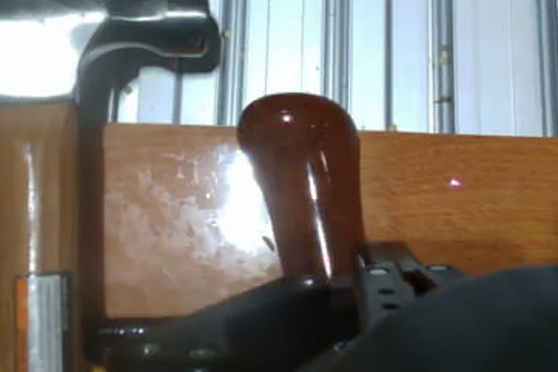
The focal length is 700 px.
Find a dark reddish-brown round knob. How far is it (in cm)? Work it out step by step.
Position in the image: (296, 131)
Opposite edges: (260, 187), (357, 182)
Span in pixels = √((357 - 260)² + (187 - 182)²) = 97 px
True span ≈ 3.4 cm
Distance = focal length × true span / span in pixels = 700 × 3.4 / 97 = 24.5 cm
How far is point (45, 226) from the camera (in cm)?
23.5
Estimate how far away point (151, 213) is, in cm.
28.4
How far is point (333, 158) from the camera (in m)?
0.239
